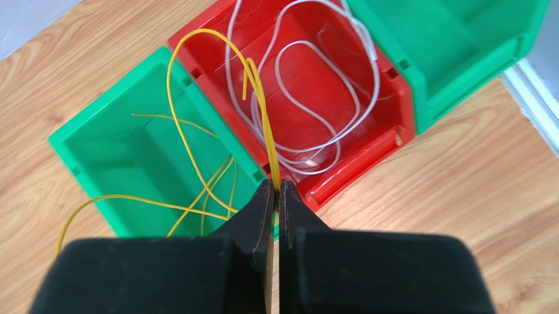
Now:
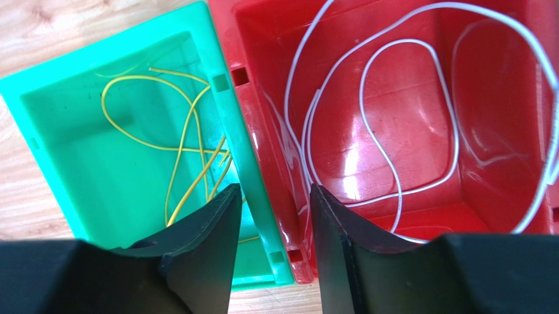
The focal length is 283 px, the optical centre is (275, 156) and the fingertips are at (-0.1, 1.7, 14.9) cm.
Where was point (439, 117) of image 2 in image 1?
[332, 76]
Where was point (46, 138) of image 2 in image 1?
[83, 166]
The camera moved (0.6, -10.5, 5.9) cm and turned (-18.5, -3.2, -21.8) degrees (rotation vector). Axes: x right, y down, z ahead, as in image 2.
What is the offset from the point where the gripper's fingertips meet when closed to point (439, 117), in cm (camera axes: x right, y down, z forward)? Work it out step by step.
In image 1: (332, 76)
Lens distortion: small
Corrected for the turn = (332, 76) rotated by (18.5, 3.2, 21.8) degrees = (407, 0)
Shift in y = 0 - 117 = -117 px
Pixels from centre = 0 - 156 = -156 px
Depth = (focal length * move down - pixels from centre * move ahead) / shift = (283 * (-10.5) - (-156) * 5.9) / (-117) = (-2971.5 - (-920.4)) / (-117) = -2051.1 / (-117) = 17.5 cm
Right of the camera ~ 10.3 cm
Down from the camera ~ -2.4 cm
From the fingertips = (right, down, depth) - fingertips = (10.3, -2.4, 17.5) - (-0.1, 1.7, 14.9) = (10.4, -4.1, 2.6) cm
Between the fingers? no
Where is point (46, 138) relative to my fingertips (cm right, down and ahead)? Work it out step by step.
In image 1: (83, 166)
Lens distortion: small
Corrected for the turn = (83, 166) rotated by (18.5, 3.2, 21.8) degrees = (118, 1)
Shift in y = 1 - 138 = -137 px
Pixels from centre = 1 - 156 = -155 px
Depth = (focal length * move down - pixels from centre * move ahead) / shift = (283 * (-10.5) - (-155) * 5.9) / (-137) = (-2971.5 - (-914.5)) / (-137) = -2057 / (-137) = 15.0 cm
Right of the camera ~ -12.4 cm
Down from the camera ~ -0.9 cm
From the fingertips = (right, down, depth) - fingertips = (-12.4, -0.9, 15.0) - (-0.1, 1.7, 14.9) = (-12.3, -2.6, 0.1) cm
Between the fingers? no
